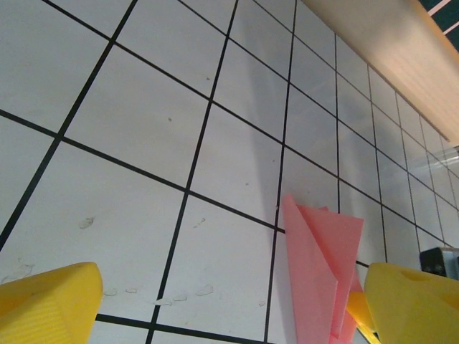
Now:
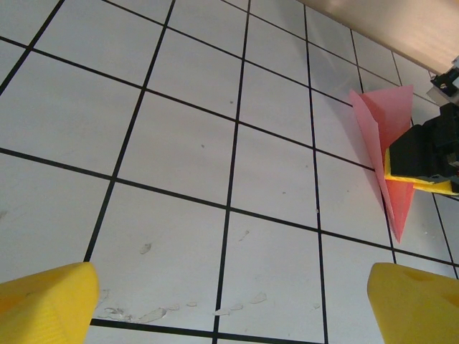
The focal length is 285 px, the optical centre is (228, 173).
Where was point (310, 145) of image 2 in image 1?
[280, 140]
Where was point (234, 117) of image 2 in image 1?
[208, 95]
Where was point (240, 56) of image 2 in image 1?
[225, 32]
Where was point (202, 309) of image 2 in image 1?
[142, 297]
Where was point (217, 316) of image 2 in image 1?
[158, 306]
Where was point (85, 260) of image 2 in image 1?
[9, 227]
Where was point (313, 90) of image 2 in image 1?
[291, 85]
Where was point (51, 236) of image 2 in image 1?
out of view
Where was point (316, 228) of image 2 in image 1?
[273, 225]
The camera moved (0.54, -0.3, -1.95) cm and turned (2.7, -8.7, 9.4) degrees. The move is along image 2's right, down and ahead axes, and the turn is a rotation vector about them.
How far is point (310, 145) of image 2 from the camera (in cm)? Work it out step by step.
Match in image 1: (280, 140)
Lens distortion: small
With the camera's turn undone = (280, 140) rotated by (-2.7, 8.7, -9.4) degrees = (320, 141)
Parallax in x = 320 - 310 = 10 px
Pixels from centre = 320 - 228 = 92 px
Depth = (focal length * move right - pixels from centre * move ahead) / parallax = (285 * 0.54 - 92 * (-1.95)) / 10 = (153.9 - (-179.4)) / 10 = 333.3 / 10 = 33.3 cm
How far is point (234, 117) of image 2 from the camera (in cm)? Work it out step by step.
Match in image 1: (208, 95)
Lens distortion: small
With the camera's turn undone = (208, 95) rotated by (-2.7, 8.7, -9.4) degrees = (240, 110)
Parallax in y = 110 - 117 = -7 px, too small to triangulate
Estimated depth ~ 30.4 cm
